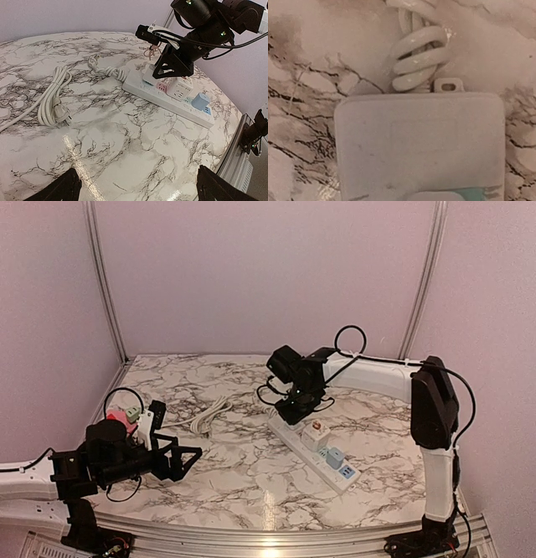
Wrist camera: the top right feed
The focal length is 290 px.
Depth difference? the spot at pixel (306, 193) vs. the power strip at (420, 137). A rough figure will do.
Looks like 3 centimetres.
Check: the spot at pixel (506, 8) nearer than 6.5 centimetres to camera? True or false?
false
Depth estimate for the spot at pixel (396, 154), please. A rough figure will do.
It's roughly 12 centimetres from the lens.
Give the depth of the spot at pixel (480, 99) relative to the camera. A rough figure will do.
13 centimetres or so.
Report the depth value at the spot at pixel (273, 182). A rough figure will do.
Depth: 15 centimetres.
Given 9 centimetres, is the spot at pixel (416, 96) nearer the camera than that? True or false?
false
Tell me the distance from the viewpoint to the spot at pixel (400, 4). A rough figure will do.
I'd say 13 centimetres.
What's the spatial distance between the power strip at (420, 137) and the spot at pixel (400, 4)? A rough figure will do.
About 6 centimetres apart.
